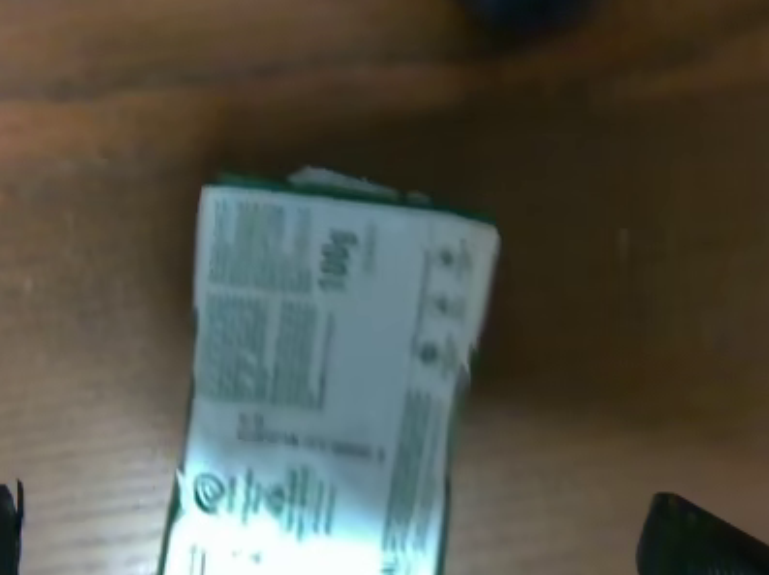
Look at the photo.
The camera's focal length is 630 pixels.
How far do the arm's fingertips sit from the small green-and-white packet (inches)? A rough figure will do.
about 1 in

